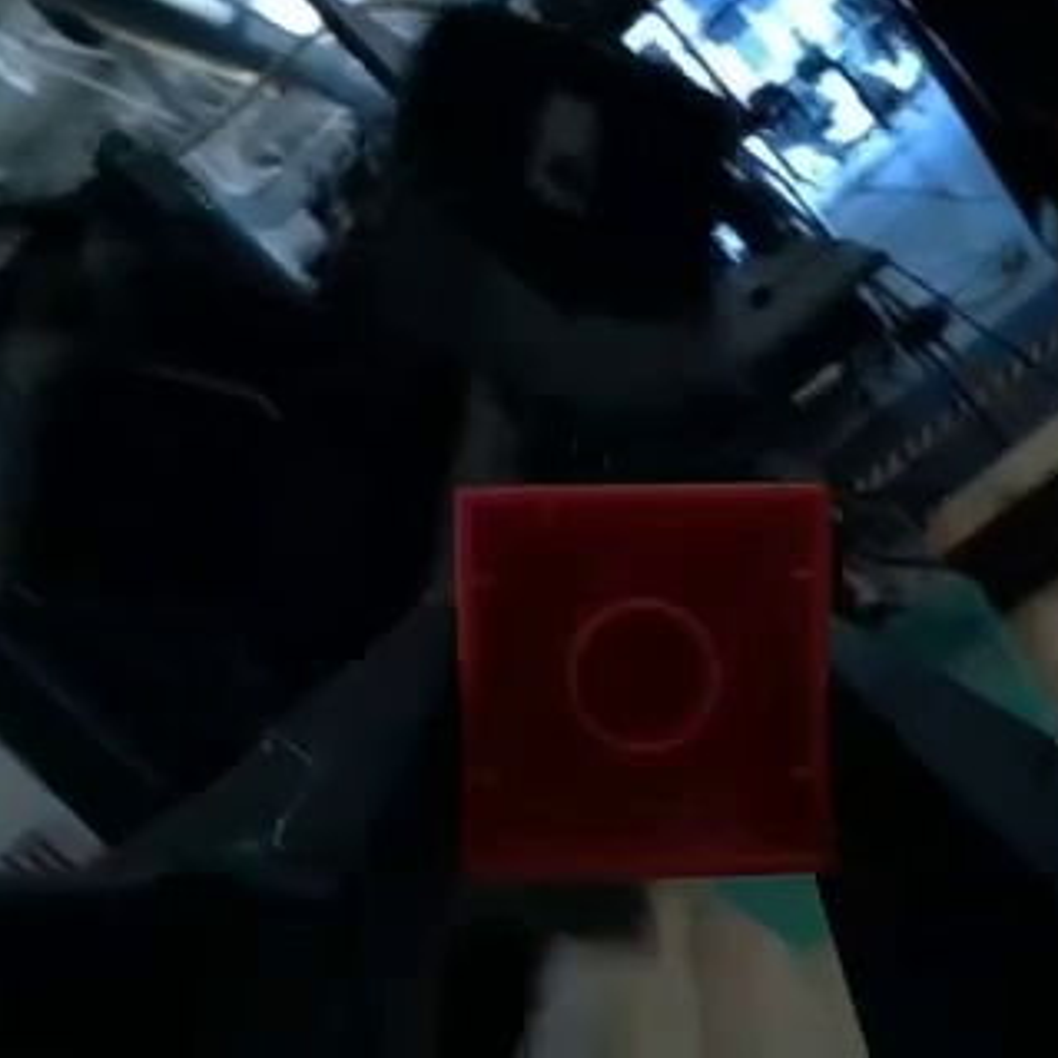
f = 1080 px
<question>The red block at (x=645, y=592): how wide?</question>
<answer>Somewhere near 3.0 cm.</answer>
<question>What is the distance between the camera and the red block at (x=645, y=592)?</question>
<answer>That's 8.8 cm.</answer>
